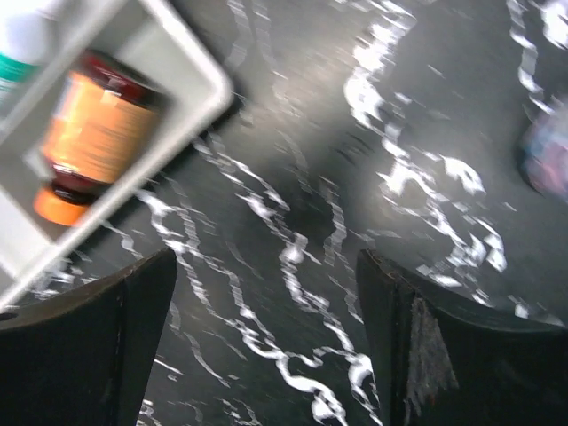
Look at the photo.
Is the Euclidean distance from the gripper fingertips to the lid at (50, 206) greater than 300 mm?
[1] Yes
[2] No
2
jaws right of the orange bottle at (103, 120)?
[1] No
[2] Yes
2
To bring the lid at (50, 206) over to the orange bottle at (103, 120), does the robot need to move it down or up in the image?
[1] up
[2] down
1
